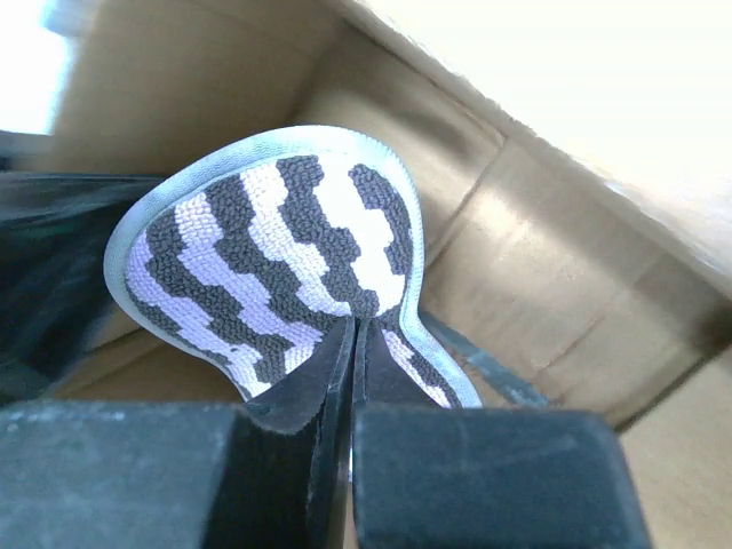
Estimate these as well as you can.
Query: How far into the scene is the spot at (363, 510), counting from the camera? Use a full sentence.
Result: The spot at (363, 510) is at a depth of 2.9cm.
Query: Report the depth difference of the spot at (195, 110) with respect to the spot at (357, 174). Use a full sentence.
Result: Taking the spot at (357, 174) as the reference, the spot at (195, 110) is farther away by 2.4cm.
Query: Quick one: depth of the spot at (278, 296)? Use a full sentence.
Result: Looking through the camera, the spot at (278, 296) is about 13.0cm away.
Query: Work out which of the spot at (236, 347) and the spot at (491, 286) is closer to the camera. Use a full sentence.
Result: The nearer to the camera, of the spot at (236, 347) and the spot at (491, 286), is the spot at (236, 347).
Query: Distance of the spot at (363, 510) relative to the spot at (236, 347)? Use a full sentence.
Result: The spot at (363, 510) lies at a distance from the spot at (236, 347) of about 11.9cm.
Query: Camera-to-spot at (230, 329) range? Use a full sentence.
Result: From the viewpoint of this photo, the spot at (230, 329) is 13.5cm away.
